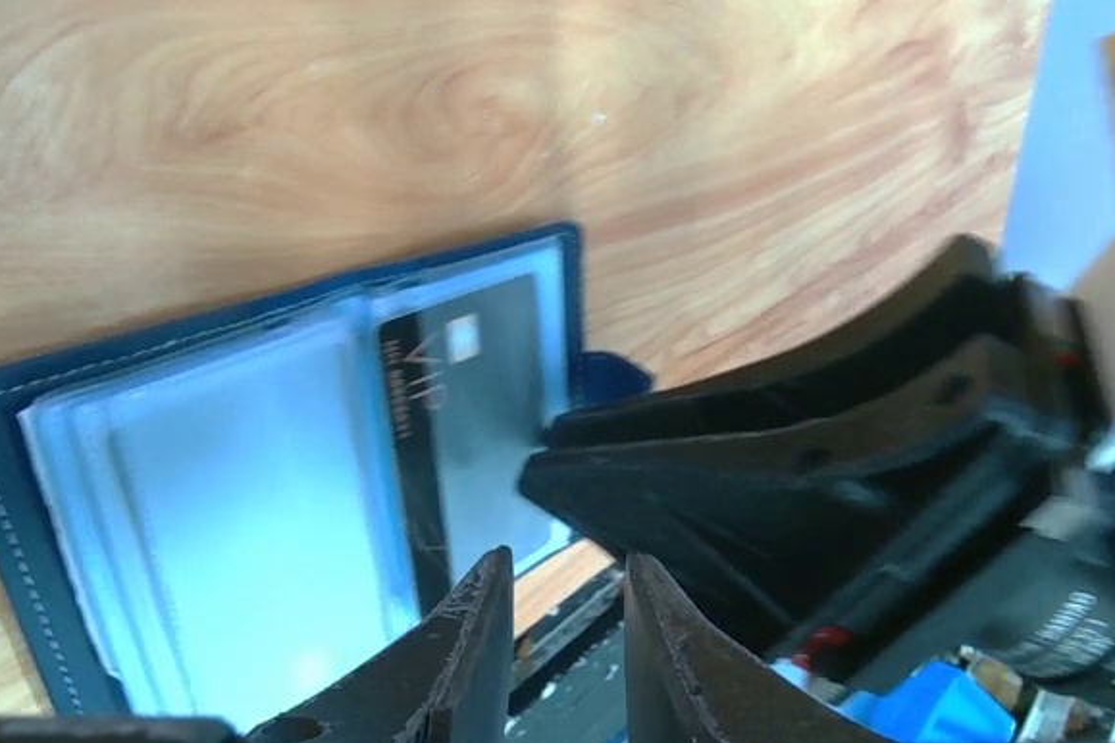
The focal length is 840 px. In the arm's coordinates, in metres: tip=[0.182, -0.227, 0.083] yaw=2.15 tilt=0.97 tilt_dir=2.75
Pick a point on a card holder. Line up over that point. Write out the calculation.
Card holder: at (239, 470)
Spot straight below the gripper: (336, 469)
Gap right in the image ≈ -0.023 m
Gap up in the image ≈ 0.007 m
Image right, in the arm's axes = (cos(yaw), sin(yaw)) = (cos(2.15), sin(2.15)) = (-0.547, 0.837)
Image up, in the arm's axes = (-sin(yaw), cos(yaw)) = (-0.837, -0.547)
Move = gap right · image right + gap up · image up = -0.023 · (-0.547, 0.837) + 0.007 · (-0.837, -0.547) = (0.007, -0.023) m
Goal = tip + move = (0.182, -0.227) + (0.007, -0.023) = (0.189, -0.250) m
Length of the move = √(0.007² + (-0.023)²) = 0.024 m
Lined up before the move (within 0.02 m)? 0.024 ≥ 0.02, so no
